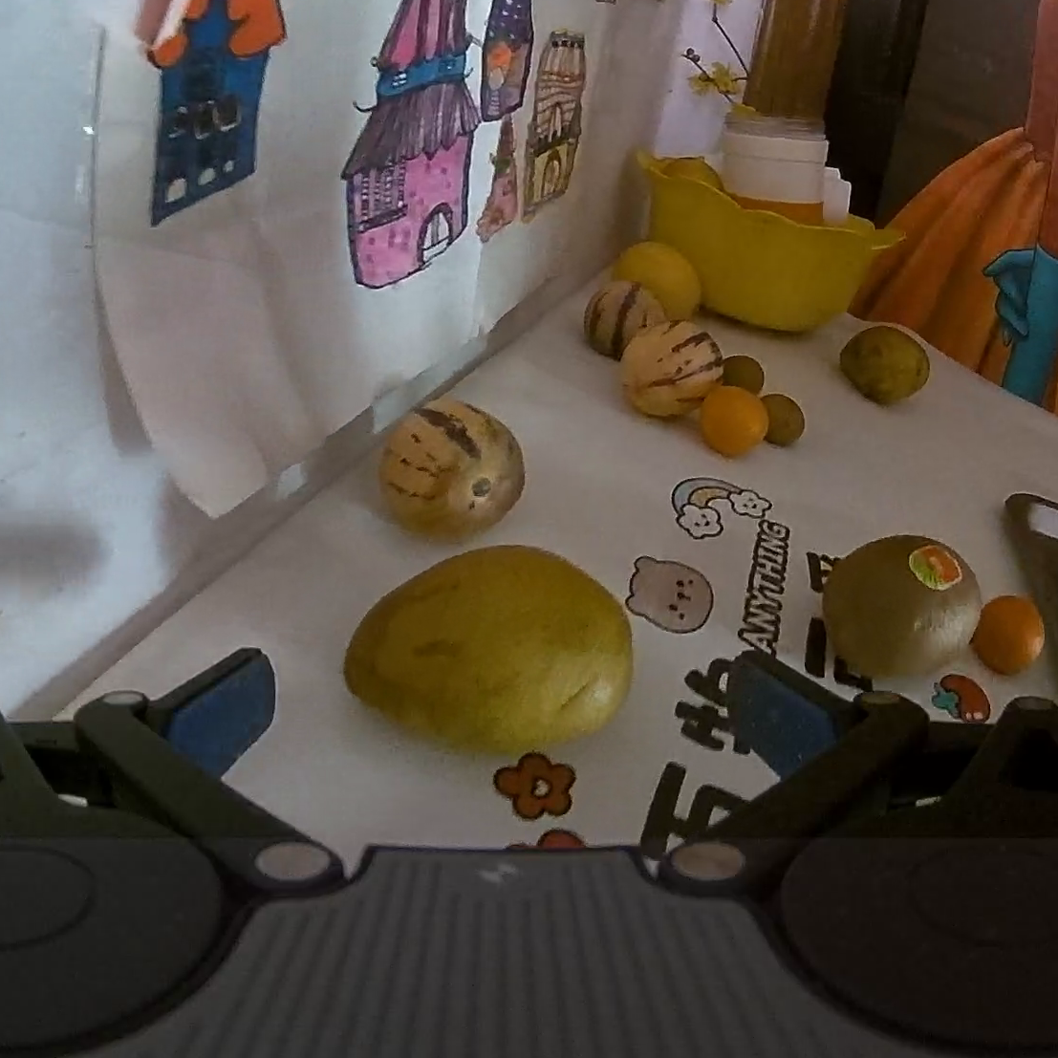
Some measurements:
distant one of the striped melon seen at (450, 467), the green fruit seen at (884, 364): green fruit
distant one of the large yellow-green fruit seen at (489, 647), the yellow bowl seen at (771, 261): yellow bowl
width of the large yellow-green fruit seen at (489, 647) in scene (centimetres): 7.2
